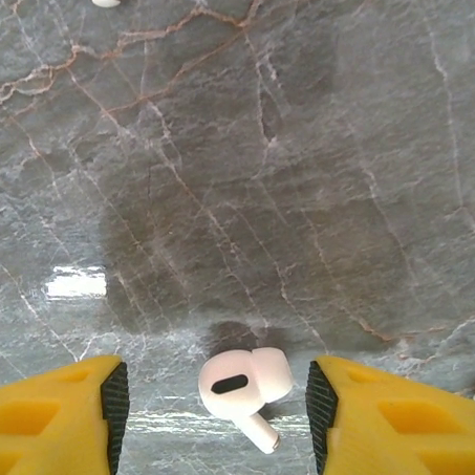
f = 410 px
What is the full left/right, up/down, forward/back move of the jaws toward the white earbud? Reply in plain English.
Along the gripper's own axes, the white earbud is offset from the fingertips by 0.2 inches to the right, 0.1 inches down and 0.0 inches back.
